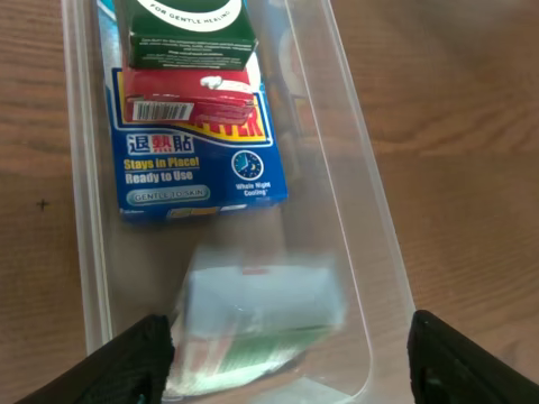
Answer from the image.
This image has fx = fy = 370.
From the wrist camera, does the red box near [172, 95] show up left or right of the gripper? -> Left.
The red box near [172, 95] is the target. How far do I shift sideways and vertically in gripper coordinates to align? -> Left 55 millimeters, up 39 millimeters.
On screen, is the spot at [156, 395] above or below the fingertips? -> Below.
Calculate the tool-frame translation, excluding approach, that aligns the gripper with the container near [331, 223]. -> Right 40 millimeters, down 66 millimeters.
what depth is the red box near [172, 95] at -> 188 millimeters.
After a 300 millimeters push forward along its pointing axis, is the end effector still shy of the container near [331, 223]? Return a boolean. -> False
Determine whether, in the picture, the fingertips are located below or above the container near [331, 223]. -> Below.
